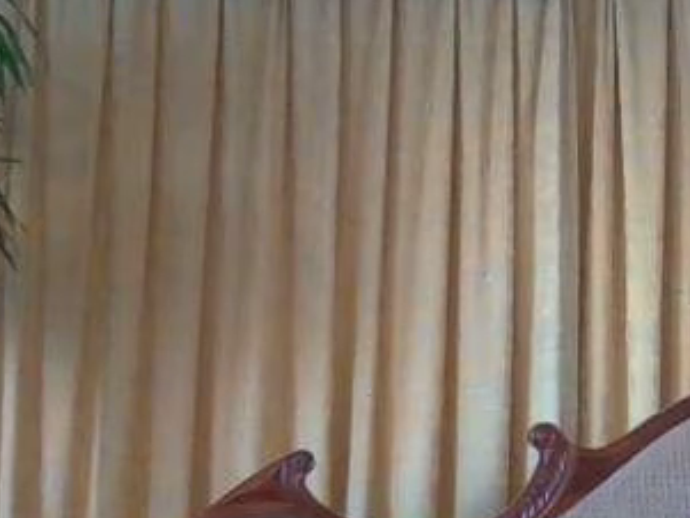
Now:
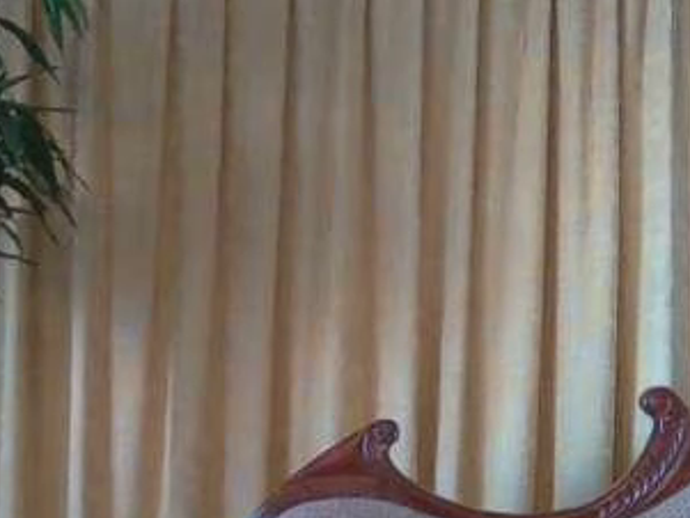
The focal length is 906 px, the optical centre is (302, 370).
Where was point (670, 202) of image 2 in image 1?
[558, 256]
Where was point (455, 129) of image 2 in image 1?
[367, 184]
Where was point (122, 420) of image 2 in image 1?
[52, 449]
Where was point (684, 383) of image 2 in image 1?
[571, 418]
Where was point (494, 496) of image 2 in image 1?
out of view
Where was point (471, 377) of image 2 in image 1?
[380, 411]
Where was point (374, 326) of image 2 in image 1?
[292, 363]
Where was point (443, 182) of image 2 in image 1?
[356, 232]
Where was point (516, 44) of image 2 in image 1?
[423, 110]
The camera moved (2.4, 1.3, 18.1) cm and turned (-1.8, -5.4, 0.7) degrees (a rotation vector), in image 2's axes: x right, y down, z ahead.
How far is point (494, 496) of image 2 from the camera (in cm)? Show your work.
Same point in image 1: out of view, so can't triangulate
Estimated depth ≈ 235.5 cm
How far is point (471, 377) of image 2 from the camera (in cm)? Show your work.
Same point in image 1: (380, 411)
Lens distortion: small
With the camera's turn undone = (380, 411) rotated by (1.8, 5.4, -0.7) degrees = (467, 381)
Parallax in x = 467 - 471 = -4 px, too small to triangulate
Estimated depth ≈ 238.2 cm
